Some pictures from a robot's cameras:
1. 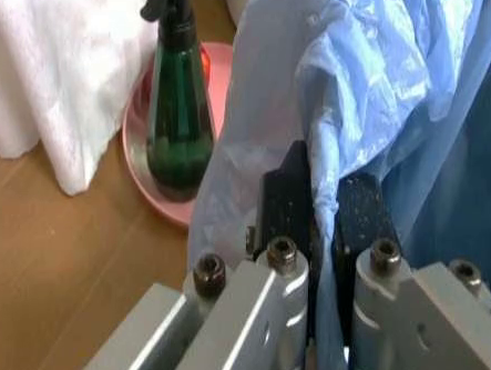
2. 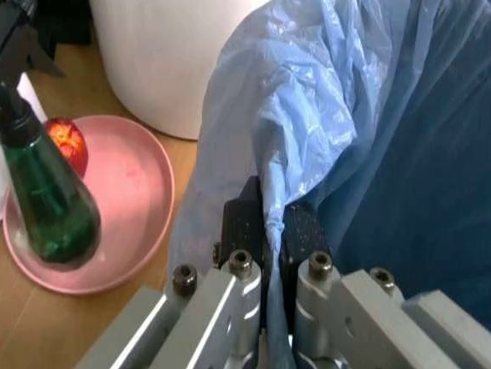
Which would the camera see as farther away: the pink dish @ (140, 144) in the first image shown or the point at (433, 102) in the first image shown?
The pink dish @ (140, 144) in the first image shown, it's more distant.
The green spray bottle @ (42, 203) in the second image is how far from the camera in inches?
The depth is 11.1 inches.
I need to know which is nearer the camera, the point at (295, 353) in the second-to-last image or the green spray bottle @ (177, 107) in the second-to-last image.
That's the point at (295, 353) in the second-to-last image.
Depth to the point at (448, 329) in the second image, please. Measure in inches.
Approximately 2.6 inches.
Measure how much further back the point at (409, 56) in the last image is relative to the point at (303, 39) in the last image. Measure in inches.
About 1.4 inches further away.
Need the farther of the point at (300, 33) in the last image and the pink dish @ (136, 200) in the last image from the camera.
the pink dish @ (136, 200) in the last image
